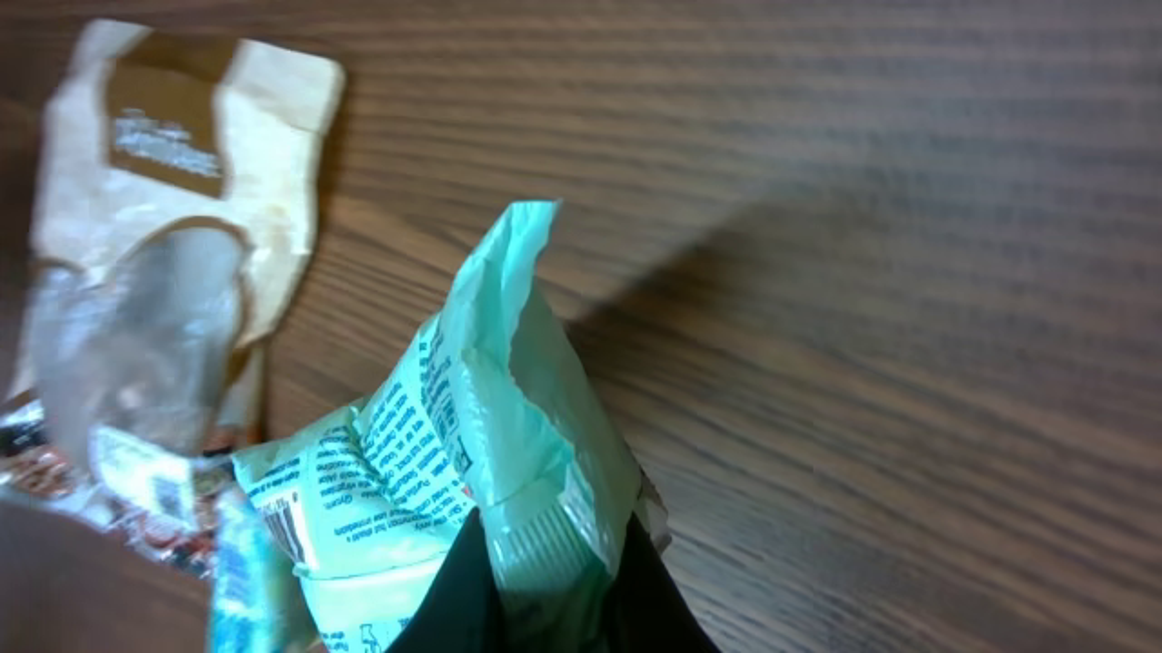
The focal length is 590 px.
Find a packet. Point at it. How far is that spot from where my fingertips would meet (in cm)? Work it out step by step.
Where the fingertips would meet: pixel (574, 539), depth ≈ 9.5 cm
Packet: pixel (187, 118), depth ≈ 22.9 cm
Ahead = object depth - fingertip depth = 22.9 - 9.5 = 13.4 cm
Right of the fingertips ≈ -15.2 cm
Down from the fingertips ≈ -11.6 cm
Straight-line distance = √(ahead² + right² + down²) = √(13.4² + (-15.2)² + (-11.6)²) = 23.3 cm
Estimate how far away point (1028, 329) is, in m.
0.15
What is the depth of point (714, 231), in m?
0.18
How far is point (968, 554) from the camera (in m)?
0.16
